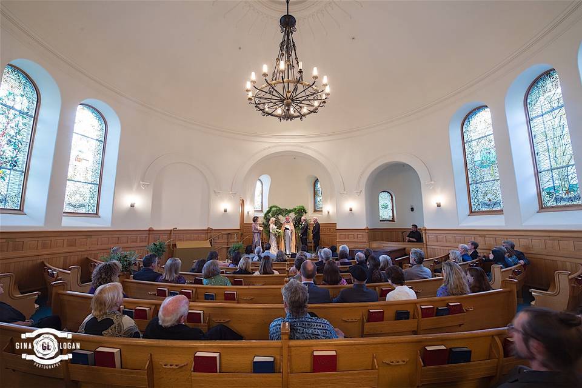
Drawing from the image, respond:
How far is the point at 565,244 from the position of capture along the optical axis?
5715 millimetres

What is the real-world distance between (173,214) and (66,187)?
129 inches

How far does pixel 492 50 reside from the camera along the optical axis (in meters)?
6.77

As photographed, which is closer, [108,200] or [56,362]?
[56,362]

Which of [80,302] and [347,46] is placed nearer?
[80,302]

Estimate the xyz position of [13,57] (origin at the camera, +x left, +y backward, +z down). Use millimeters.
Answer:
(5651, -5477, -2773)

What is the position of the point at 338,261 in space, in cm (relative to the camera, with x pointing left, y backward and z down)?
(-102, -574, 144)

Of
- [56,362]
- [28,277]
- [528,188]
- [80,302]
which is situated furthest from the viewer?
[528,188]

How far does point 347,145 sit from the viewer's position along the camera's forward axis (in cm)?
1138

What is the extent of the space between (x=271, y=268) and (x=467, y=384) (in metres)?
3.23

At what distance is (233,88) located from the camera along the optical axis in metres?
9.20

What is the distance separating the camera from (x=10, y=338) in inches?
71.3

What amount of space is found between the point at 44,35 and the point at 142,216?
16.9 ft

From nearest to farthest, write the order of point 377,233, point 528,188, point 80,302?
point 80,302 → point 528,188 → point 377,233

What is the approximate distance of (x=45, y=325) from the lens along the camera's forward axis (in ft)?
7.66

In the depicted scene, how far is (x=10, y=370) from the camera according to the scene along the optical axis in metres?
1.77

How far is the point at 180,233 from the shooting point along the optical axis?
9812 mm

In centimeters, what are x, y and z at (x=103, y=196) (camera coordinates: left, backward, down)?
(556, -799, 8)

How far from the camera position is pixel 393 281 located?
326 cm

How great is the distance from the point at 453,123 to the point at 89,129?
11087 millimetres

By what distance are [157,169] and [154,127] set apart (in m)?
1.46

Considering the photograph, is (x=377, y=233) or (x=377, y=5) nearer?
(x=377, y=5)

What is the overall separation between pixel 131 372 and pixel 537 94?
934 cm
